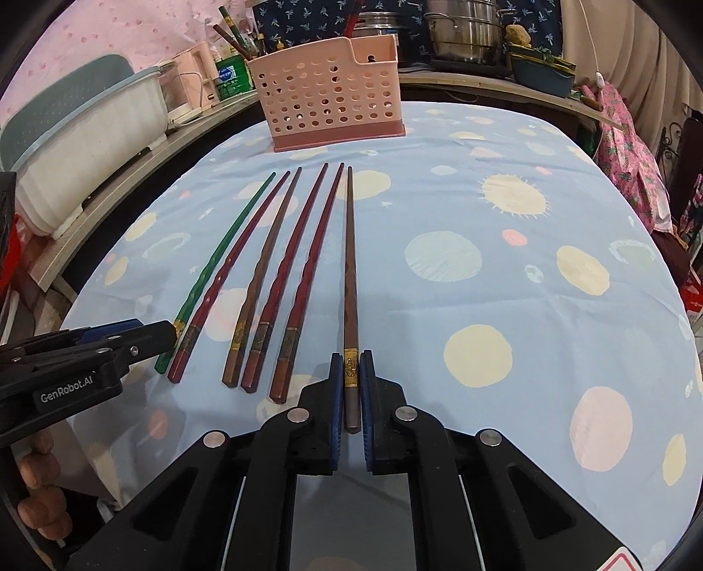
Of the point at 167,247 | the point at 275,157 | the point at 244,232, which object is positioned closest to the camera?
the point at 244,232

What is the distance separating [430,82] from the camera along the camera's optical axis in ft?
1.78

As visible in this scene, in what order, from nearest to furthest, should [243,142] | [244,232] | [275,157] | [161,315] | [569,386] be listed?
[569,386] → [161,315] → [244,232] → [275,157] → [243,142]

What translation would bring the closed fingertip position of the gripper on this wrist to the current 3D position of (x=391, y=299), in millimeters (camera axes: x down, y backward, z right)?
(-34, -22, 20)

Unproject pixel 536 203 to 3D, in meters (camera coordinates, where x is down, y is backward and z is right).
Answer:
(-0.079, -0.187, 0.158)

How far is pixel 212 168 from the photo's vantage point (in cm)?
35.8

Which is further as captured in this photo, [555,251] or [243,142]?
[243,142]

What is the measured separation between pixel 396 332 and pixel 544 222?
0.15 metres

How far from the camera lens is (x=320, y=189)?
0.787 ft

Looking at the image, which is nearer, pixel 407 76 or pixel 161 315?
pixel 161 315

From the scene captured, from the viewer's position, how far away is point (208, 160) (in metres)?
0.40

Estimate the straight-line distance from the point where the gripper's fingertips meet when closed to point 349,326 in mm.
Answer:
24

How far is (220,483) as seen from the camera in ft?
0.16

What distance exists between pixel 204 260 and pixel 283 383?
0.14 meters

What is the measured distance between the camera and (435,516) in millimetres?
39

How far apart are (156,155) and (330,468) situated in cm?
52.0

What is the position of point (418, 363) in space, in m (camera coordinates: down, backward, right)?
(0.033, -0.125, 0.031)

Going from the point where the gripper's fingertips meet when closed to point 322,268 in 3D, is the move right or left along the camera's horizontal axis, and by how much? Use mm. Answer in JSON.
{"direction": "left", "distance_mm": 21}

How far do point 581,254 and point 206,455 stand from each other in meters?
0.24

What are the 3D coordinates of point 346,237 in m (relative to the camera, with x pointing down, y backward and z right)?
(-0.041, -0.188, -0.005)

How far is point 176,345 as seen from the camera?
0.15m

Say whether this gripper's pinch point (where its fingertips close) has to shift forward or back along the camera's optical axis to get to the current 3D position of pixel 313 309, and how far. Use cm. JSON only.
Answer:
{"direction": "forward", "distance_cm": 2.6}

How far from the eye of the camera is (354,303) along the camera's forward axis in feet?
0.50

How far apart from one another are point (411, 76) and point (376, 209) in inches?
25.99

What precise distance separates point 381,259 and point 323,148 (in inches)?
8.44

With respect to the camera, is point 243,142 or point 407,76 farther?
point 407,76

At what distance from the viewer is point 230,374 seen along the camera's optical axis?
0.437 feet
